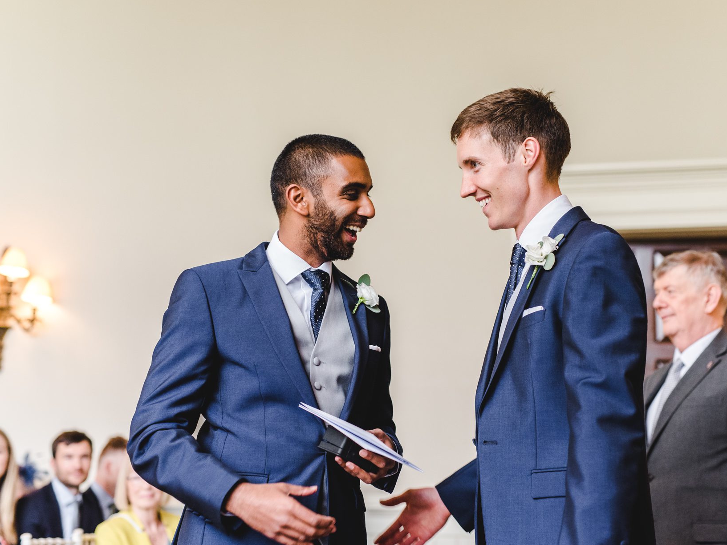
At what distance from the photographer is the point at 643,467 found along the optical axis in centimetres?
160

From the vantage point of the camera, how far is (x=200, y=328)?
205 cm

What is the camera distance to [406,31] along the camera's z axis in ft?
15.8

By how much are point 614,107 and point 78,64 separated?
3200mm

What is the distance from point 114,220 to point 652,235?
306cm

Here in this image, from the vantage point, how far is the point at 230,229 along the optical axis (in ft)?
15.9

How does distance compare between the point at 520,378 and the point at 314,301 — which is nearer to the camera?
the point at 520,378

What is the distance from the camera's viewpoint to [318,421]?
2004 mm

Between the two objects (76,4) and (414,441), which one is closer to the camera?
(414,441)

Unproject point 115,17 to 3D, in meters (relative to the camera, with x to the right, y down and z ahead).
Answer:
(-1.52, -1.57, 5.20)

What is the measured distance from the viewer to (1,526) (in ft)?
14.7

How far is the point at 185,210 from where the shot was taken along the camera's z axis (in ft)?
16.2

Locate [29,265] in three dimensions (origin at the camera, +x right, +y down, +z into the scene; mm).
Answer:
(-1987, -43, 5061)

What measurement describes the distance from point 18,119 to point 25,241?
0.77 metres

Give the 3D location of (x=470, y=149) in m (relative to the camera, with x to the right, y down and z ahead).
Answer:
(0.26, -0.30, 2.06)

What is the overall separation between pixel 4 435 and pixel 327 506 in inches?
131

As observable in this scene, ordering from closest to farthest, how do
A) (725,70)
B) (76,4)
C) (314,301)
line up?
(314,301)
(725,70)
(76,4)

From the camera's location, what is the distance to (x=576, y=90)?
456cm

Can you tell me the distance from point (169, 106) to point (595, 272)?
3849 millimetres

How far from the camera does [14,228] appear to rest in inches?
202

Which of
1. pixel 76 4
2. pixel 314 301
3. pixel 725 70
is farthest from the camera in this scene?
pixel 76 4

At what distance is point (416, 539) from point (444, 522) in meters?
0.11
